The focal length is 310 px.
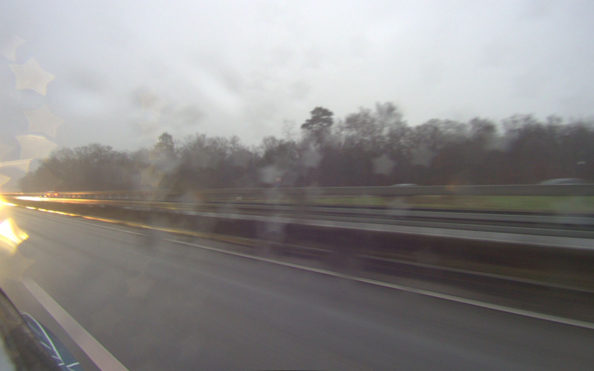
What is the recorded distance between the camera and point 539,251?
5.30 m

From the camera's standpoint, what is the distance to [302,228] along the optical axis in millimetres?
9248

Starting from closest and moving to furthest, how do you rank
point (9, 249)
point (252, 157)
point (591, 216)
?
point (591, 216) < point (9, 249) < point (252, 157)

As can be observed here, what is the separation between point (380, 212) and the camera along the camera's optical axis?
6.77 meters

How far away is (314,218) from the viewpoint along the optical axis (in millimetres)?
7903

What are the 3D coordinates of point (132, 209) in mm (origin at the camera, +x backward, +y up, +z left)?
(-16474, -1296, 8540)

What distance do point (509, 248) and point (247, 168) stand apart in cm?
6446

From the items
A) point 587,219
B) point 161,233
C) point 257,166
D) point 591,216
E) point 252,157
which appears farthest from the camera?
point 252,157

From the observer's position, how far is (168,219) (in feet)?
41.9

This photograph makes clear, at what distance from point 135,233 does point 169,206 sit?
7.96 ft

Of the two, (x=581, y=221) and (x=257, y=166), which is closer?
(x=581, y=221)

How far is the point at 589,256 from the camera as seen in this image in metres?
5.01

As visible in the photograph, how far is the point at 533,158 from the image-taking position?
5286 millimetres

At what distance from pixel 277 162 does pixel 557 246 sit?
47751 mm

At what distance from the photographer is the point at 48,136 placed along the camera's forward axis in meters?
3.46

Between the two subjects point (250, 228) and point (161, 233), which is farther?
point (161, 233)

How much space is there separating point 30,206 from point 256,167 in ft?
103

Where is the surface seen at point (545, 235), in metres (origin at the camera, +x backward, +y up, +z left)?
(-5.00, -0.80, -4.10)

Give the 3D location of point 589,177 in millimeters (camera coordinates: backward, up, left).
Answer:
(-4778, 104, -4606)

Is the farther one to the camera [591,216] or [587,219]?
[591,216]

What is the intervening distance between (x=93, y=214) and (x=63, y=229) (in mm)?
6584

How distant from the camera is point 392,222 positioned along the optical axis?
6581mm

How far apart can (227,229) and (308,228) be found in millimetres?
2509
